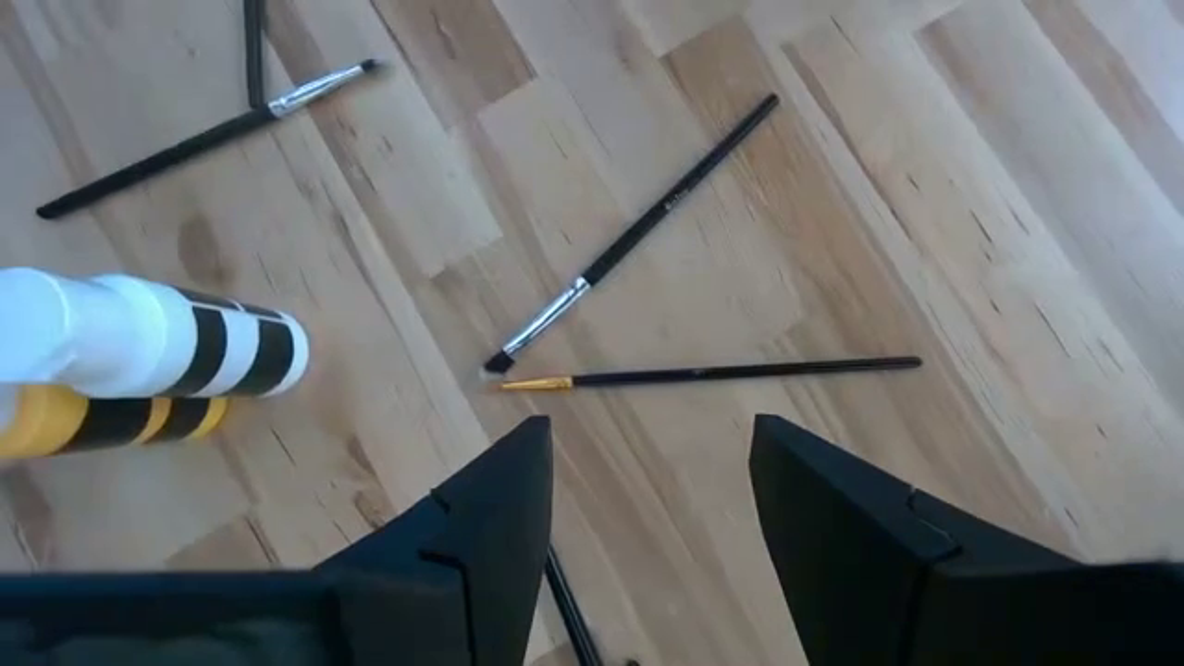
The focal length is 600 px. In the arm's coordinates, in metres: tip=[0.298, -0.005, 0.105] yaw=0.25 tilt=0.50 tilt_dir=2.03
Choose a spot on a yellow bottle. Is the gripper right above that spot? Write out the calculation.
Yellow bottle: pixel (56, 422)
Spot straight below the gripper: (663, 425)
Error right in the picture ≈ -0.167 m
Error up in the picture ≈ 0.000 m
Picture right, in the arm's axes = (cos(yaw), sin(yaw)) = (cos(0.25), sin(0.25)) = (0.969, 0.247)
Picture up, in the arm's axes = (-sin(yaw), cos(yaw)) = (-0.247, 0.969)
Move = error right * picture right + error up * picture up = -0.167 * (0.969, 0.247) + 0.000 * (-0.247, 0.969) = (-0.162, -0.041) m
New position = tip + move = (0.298, -0.005) + (-0.162, -0.041) = (0.136, -0.046) m
Length of the move = sqrt((-0.162)^2 + (-0.041)^2) = 0.167 m
Lined up (within 0.02 m)? 0.167 >= 0.02, so no
